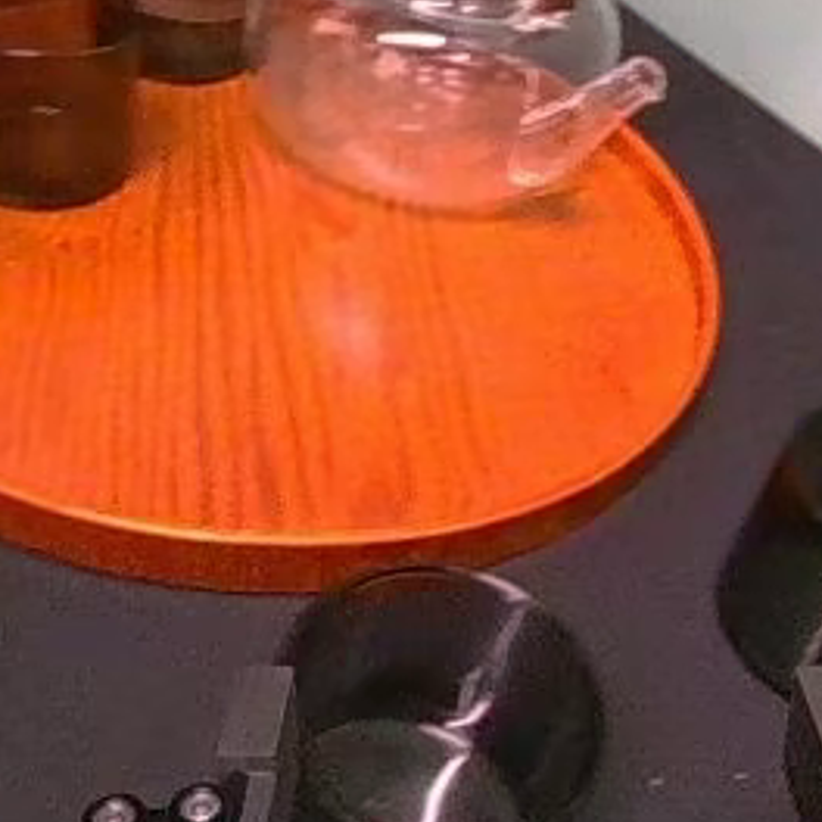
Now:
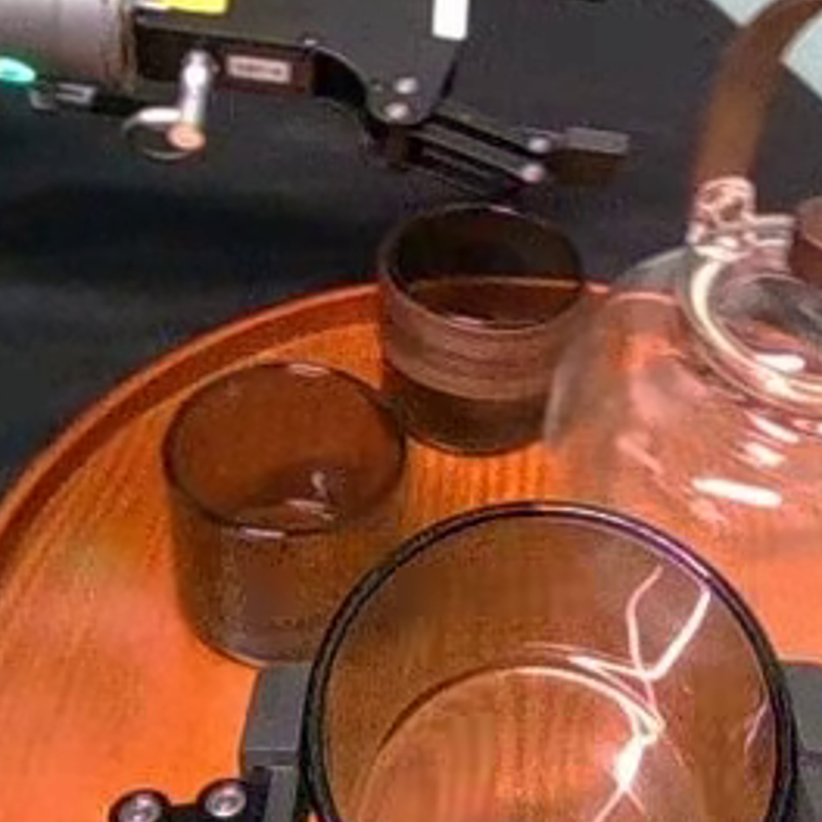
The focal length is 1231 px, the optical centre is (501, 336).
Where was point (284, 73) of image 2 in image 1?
out of view
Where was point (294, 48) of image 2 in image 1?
out of view
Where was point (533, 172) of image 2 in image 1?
out of view
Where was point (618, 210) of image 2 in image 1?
out of view
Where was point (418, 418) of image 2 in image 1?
[132, 50]
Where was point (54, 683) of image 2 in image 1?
out of view
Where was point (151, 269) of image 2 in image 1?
out of view
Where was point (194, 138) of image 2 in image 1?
out of view
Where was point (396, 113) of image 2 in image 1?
out of view
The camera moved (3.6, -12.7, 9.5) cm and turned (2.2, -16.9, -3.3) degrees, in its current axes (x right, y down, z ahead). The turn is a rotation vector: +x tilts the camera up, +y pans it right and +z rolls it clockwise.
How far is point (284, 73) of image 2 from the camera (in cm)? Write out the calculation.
Same point in image 1: out of view, so can't triangulate
Estimated depth ≈ 37.5 cm
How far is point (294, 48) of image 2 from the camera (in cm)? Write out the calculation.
Same point in image 1: out of view, so can't triangulate
Estimated depth ≈ 36.7 cm
